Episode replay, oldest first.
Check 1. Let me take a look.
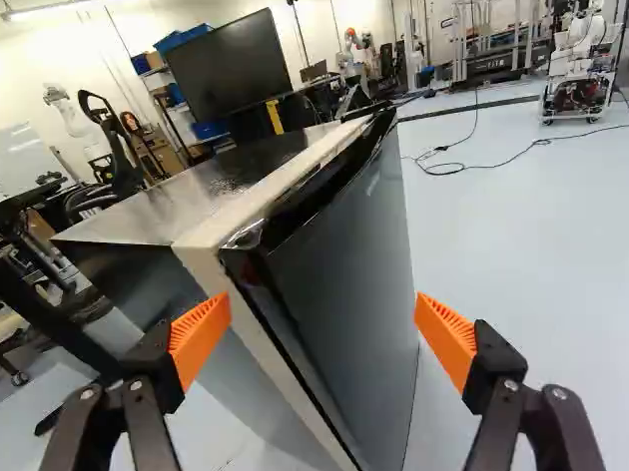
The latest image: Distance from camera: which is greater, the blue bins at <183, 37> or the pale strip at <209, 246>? The blue bins.
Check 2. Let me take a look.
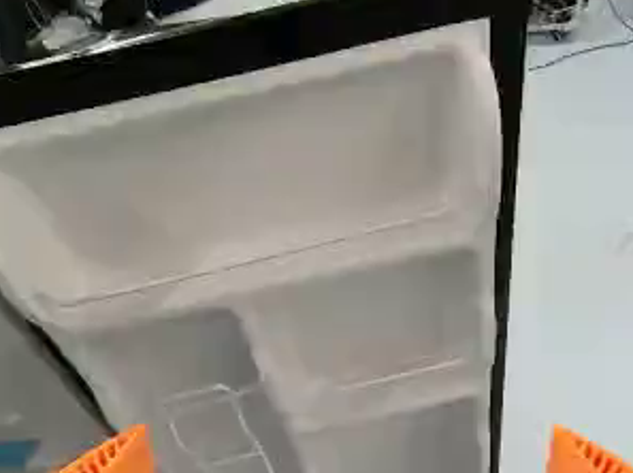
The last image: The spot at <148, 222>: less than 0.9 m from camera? Yes.
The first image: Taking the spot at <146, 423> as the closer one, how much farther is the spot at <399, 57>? 7.16 m.
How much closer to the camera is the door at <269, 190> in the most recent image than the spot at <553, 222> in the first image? 0.77 m.
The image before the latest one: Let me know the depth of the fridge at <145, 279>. 0.26 m.
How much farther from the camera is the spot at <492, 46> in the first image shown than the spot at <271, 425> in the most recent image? 4.51 m.
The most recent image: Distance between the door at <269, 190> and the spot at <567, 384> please 0.88 m.
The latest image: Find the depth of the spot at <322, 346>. 0.48 m.
